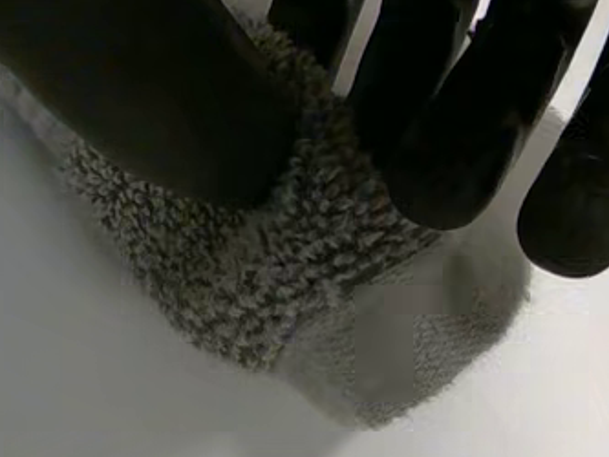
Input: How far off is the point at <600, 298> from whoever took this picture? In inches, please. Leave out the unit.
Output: 11.7
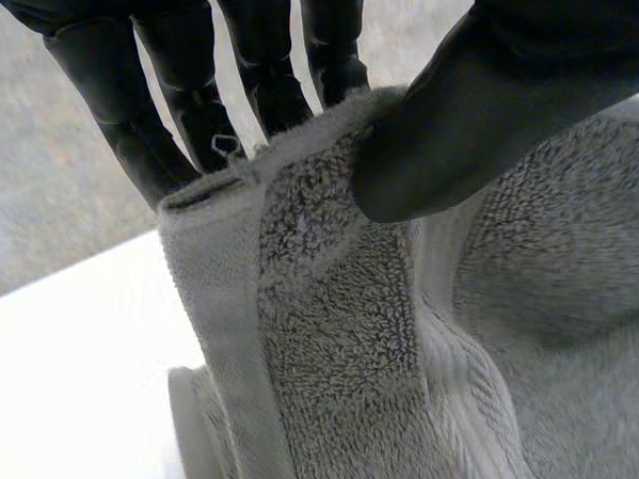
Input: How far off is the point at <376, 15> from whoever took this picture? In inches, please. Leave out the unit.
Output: 29.3
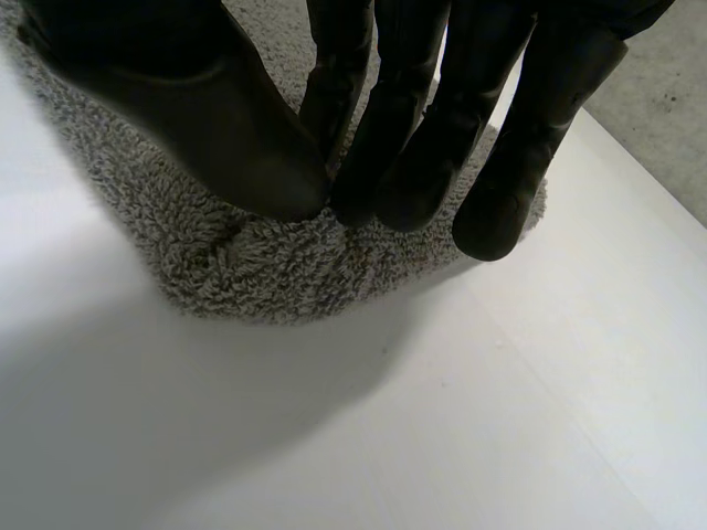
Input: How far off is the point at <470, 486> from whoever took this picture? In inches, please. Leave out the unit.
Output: 7.9
